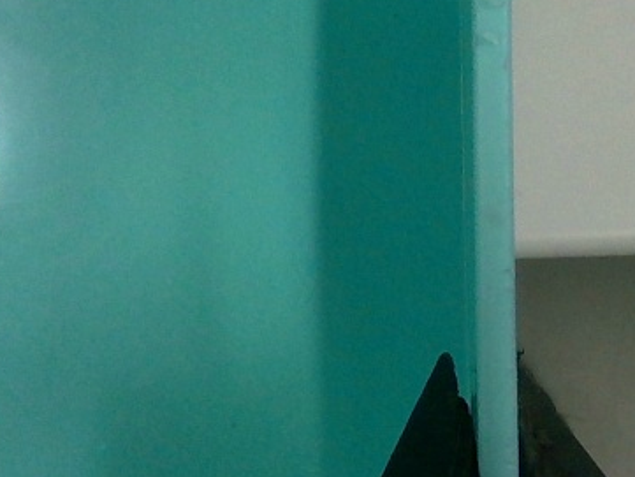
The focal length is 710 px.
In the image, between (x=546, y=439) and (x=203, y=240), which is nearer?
(x=546, y=439)

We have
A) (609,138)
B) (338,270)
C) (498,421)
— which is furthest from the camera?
(609,138)

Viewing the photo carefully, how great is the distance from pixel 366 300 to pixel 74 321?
3.12 inches

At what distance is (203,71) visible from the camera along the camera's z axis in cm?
19.0

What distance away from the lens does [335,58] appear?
18.2cm

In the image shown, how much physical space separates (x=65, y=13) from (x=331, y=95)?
2.97 inches

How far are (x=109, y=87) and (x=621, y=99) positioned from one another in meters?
0.173

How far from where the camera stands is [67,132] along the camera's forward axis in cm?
19.7

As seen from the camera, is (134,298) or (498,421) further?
(134,298)

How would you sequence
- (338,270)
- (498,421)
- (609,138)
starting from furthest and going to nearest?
(609,138) > (338,270) > (498,421)

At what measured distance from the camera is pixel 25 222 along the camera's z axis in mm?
201

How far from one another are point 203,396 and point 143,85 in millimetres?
84

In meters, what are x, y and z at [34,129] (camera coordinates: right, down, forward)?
(-0.074, -0.029, 0.199)

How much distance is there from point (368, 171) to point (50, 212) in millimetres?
86

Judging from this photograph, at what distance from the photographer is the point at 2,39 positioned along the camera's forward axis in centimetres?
20.0

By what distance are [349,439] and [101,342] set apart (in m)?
0.071

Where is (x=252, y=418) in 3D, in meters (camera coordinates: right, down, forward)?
(-0.016, 0.047, 0.190)

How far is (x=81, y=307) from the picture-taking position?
0.199m

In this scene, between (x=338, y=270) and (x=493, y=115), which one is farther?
(x=338, y=270)

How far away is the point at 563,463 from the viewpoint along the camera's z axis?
2.95 inches

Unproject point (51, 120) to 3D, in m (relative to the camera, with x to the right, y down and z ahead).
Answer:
(-0.070, -0.032, 0.198)

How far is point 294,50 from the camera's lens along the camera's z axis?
185 millimetres

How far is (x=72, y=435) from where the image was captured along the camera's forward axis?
0.659 ft
